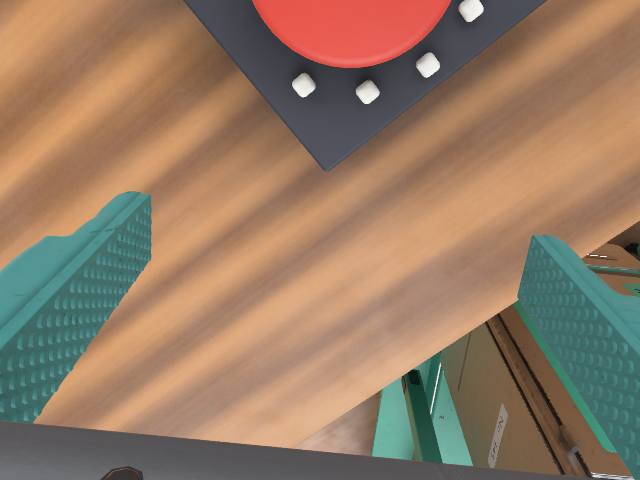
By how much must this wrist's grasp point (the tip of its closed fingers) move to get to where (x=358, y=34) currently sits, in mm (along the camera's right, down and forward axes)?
(7, -74, 4)

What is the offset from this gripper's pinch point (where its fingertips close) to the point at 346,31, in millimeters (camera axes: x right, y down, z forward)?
(3, -75, 4)

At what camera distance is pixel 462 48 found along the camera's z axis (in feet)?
0.788

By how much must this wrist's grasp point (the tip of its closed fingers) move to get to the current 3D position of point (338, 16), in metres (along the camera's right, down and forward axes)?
(0.000, -0.080, 0.002)

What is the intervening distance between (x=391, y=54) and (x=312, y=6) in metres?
0.032

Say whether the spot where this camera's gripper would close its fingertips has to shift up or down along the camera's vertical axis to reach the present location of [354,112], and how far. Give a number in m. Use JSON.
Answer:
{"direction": "up", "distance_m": 0.055}

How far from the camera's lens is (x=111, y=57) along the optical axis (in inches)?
11.31

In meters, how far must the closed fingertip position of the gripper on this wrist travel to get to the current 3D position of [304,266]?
0.118

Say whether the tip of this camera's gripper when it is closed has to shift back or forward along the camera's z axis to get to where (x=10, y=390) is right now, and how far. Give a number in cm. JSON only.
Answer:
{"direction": "back", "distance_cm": 9.3}

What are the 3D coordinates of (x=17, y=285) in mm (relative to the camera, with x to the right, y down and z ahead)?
(-66, 10, 132)

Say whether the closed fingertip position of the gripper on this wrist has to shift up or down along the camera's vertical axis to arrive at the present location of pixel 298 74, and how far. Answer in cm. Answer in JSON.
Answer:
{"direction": "up", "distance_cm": 6.9}

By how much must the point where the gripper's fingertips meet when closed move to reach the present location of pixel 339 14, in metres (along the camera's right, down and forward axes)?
(0.000, -0.081, 0.002)

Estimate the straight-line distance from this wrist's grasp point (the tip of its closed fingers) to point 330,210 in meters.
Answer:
0.106

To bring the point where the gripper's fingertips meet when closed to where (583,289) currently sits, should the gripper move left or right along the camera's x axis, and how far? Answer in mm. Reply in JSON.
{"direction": "right", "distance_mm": 65}

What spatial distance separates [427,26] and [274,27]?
0.176ft

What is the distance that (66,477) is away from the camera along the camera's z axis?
69 millimetres

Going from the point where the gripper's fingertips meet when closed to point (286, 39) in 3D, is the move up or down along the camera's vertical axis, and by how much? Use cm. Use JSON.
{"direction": "up", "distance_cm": 7.3}

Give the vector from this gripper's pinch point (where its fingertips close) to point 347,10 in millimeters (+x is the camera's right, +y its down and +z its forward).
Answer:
(3, -82, 1)

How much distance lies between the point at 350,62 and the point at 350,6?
0.061ft

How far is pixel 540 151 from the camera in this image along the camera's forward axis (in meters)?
0.300
